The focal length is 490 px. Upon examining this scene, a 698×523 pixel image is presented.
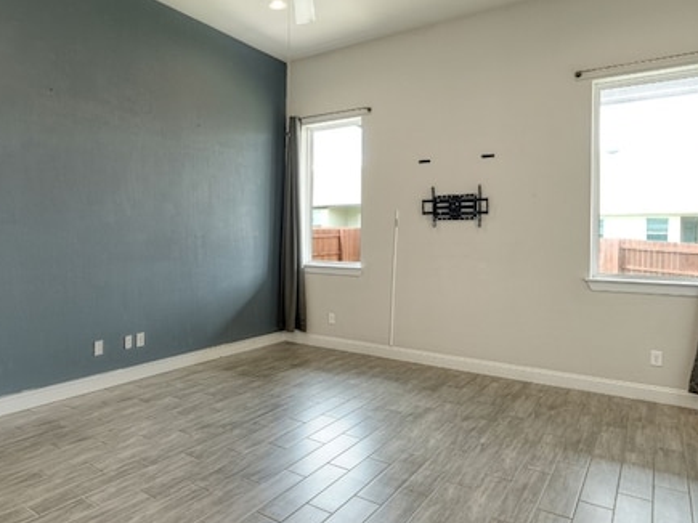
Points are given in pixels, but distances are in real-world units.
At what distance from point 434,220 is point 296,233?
5.48ft

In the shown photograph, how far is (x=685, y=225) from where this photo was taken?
425 cm

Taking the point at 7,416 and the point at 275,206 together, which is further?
the point at 275,206

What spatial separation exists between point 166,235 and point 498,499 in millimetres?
3430

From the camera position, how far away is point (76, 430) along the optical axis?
3087 mm

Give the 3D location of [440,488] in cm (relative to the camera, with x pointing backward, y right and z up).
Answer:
(-267, 45, -116)

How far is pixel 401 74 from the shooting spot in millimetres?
5255

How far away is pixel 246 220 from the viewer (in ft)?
18.0

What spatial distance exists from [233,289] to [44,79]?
276 centimetres

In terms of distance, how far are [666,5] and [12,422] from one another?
577cm

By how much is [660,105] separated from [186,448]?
4.46 m

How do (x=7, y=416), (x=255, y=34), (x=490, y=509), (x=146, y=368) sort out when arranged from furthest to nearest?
(x=255, y=34), (x=146, y=368), (x=7, y=416), (x=490, y=509)

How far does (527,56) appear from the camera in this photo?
463cm

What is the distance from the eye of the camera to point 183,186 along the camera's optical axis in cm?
466

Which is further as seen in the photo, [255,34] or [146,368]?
[255,34]

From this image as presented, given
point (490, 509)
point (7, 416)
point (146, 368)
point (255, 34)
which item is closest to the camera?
point (490, 509)

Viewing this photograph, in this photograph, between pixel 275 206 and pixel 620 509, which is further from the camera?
pixel 275 206

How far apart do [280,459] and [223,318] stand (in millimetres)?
2593

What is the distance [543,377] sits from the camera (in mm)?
4661

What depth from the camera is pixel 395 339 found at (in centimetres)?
539

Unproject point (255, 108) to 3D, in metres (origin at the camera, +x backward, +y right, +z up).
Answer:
(-5.55, -1.10, 1.79)

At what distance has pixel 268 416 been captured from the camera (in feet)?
11.6

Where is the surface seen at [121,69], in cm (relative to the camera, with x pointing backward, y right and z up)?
(-399, -199, 168)
